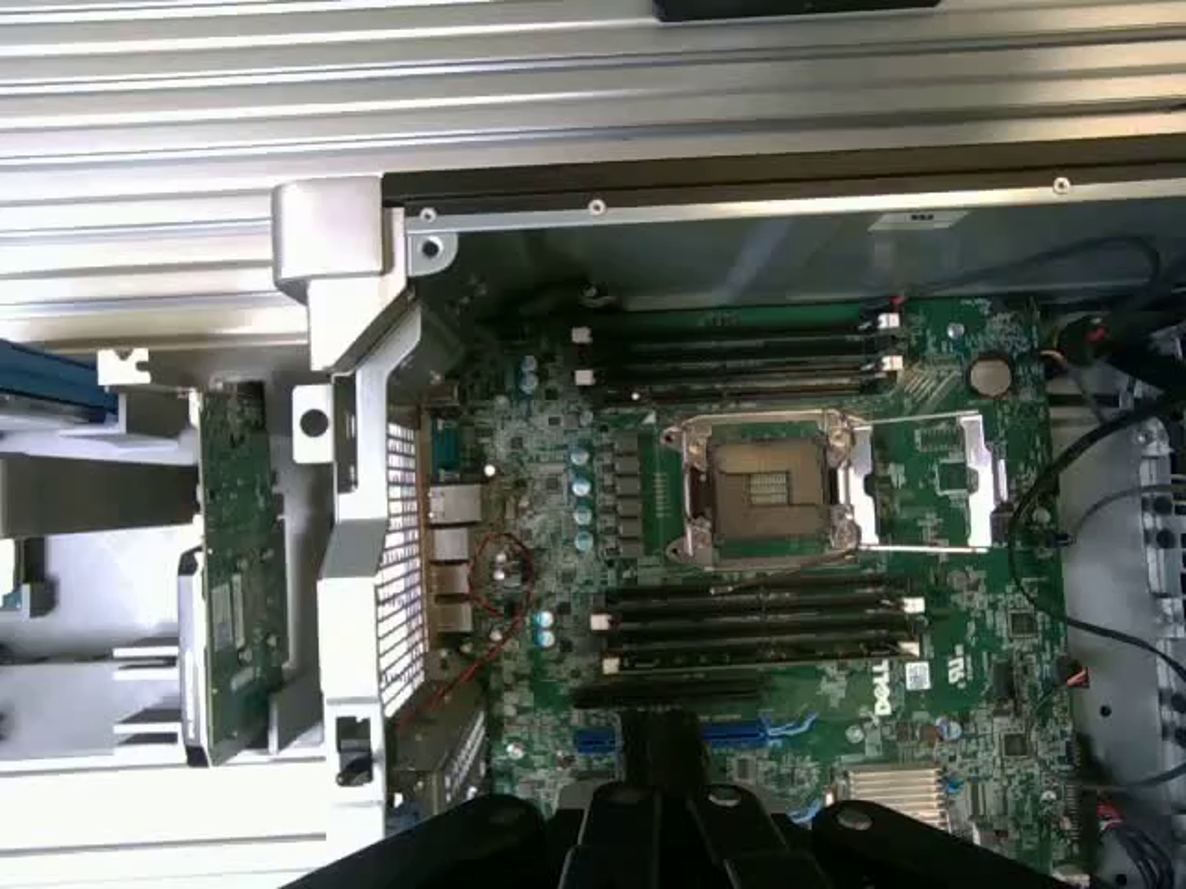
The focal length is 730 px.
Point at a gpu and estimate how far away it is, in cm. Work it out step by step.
Pixel: (238, 558)
Endpoints: (240, 384), (247, 747)
Span in pixels = sqrt((247 - 240)^2 + (747 - 384)^2) = 363 px
Actual span: about 16.3 cm
Depth = focal length * actual span / span in pixels = 730 * 16.3 / 363 = 32.8 cm
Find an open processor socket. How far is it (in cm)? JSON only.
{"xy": [764, 486], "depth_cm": 35.7}
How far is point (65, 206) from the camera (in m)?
0.39
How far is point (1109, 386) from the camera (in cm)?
37.6
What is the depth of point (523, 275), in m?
0.28
